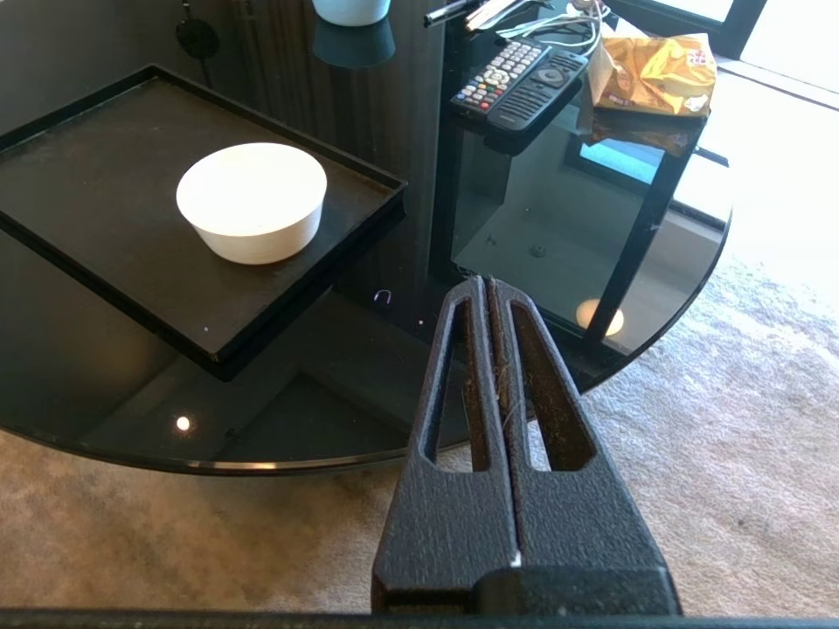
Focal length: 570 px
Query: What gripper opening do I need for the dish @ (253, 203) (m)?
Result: 0.114
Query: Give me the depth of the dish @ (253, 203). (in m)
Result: 0.471
